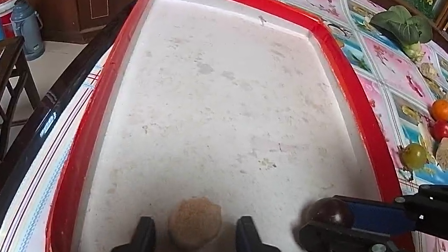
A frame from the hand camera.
Q: i need the depth for the dark purple round fruit near (327, 213)
Use inches. Number only.
A: 5.0
Q: Of the green fruit near (413, 155) and the rough brown fruit near (194, 222), which has the smaller depth?
A: rough brown fruit
Q: What depth would a depth sensor at the camera report for the leafy green vegetable? Use inches. Number only.
A: 13.0
Q: So how far is the leafy green vegetable near (403, 24) from the dark purple round fruit near (327, 213)? Use inches. Number only.
A: 18.4
